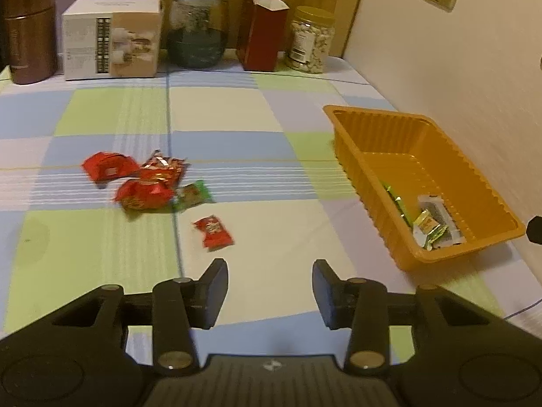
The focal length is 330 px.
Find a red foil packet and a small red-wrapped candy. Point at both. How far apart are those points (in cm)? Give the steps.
Red foil packet: at (135, 194), depth ≈ 32.8 cm
Small red-wrapped candy: at (218, 238), depth ≈ 32.5 cm
Gap across the image ≈ 10.0 cm
Depth gap = 32.8 - 32.5 = 0.3 cm
Total distance = √(gap across the image² + depth gap²) = √(10.0² + 0.3²) = 10.0 cm
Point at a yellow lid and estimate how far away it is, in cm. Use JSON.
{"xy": [303, 12], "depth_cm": 63.9}
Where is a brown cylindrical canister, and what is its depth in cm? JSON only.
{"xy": [30, 6], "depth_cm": 40.6}
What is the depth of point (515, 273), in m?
0.367
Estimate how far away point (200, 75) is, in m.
0.613
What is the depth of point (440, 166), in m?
0.480
